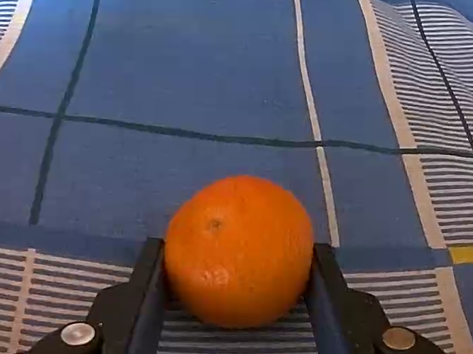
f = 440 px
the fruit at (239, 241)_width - 3.6cm.
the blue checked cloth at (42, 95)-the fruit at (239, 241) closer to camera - The fruit.
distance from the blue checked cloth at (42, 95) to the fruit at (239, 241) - 10.0cm.
